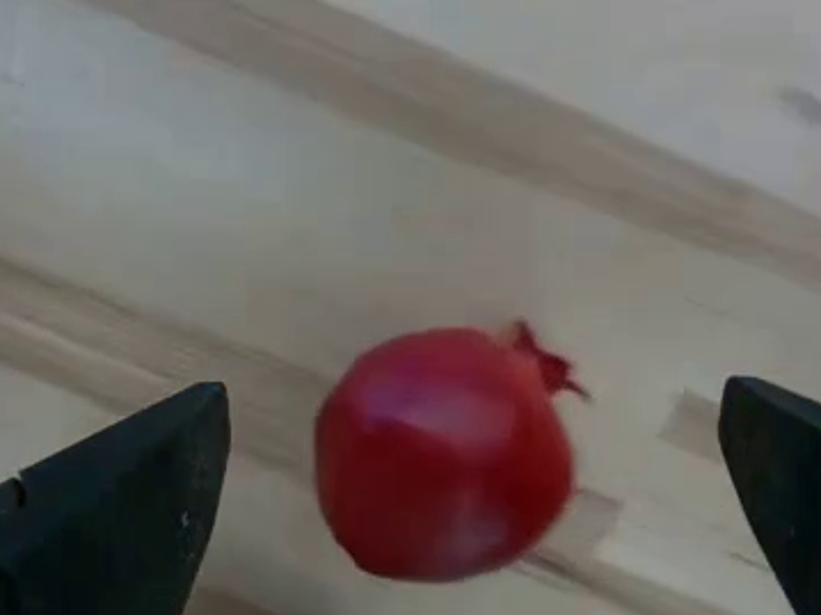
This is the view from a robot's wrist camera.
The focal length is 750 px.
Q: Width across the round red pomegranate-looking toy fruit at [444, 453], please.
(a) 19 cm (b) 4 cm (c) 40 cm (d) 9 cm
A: b
